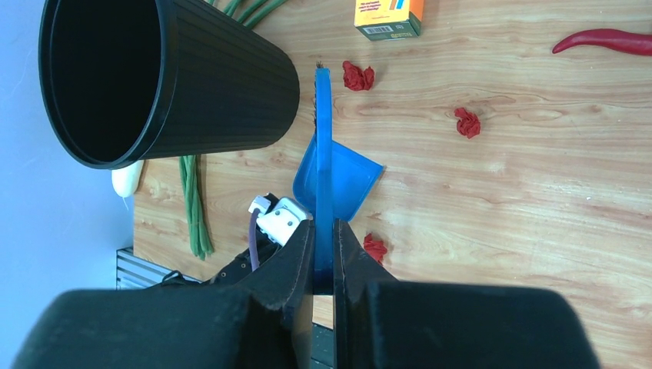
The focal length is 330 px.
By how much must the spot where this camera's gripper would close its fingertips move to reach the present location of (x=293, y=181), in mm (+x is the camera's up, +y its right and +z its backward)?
(21, -44, -416)

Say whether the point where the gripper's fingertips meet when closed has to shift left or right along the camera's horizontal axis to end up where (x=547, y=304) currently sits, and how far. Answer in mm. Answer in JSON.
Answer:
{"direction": "right", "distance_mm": 28}

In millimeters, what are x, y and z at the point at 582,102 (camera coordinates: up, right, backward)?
(91, 296, -372)

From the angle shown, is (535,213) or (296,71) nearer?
(535,213)

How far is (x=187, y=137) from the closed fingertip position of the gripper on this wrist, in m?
0.278

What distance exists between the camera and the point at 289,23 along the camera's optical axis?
1.788ft

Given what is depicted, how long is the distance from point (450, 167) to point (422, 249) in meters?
0.122

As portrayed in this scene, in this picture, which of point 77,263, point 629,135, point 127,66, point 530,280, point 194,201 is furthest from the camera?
point 77,263

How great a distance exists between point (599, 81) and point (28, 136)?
3.032 feet

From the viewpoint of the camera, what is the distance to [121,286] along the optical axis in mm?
829

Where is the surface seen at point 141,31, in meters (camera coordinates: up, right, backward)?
(0.213, -0.255, -0.459)

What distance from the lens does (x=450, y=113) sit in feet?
1.444

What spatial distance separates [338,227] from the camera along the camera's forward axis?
0.122m

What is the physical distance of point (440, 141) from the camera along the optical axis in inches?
17.64

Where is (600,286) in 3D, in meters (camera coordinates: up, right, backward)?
(-0.120, 0.321, -0.377)

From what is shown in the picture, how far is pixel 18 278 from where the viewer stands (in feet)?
2.145

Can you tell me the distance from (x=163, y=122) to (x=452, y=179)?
0.358 meters

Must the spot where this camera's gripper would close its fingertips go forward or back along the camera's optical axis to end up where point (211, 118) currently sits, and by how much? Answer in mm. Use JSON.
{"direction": "forward", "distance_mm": 234}

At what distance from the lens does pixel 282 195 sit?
577mm

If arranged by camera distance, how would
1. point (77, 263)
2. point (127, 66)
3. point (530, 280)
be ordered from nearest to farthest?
point (530, 280)
point (127, 66)
point (77, 263)

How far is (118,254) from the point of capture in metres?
0.821

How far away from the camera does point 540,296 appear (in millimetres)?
33

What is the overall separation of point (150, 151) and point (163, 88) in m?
0.079

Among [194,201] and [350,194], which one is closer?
[350,194]

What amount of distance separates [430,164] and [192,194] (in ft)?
1.464

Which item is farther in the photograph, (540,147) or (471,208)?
(471,208)

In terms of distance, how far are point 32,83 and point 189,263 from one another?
1.525 ft
